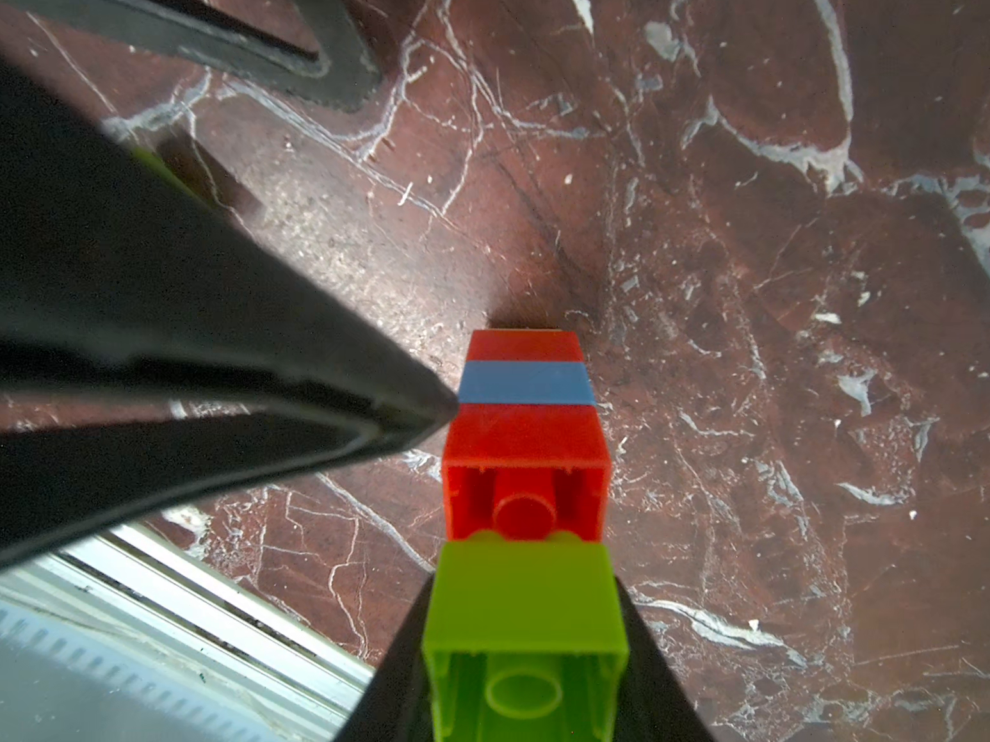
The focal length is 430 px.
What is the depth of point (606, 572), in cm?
7.6
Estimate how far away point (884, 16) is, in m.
0.135
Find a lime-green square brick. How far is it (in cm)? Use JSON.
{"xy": [524, 631], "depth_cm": 6.7}
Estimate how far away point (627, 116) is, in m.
0.146
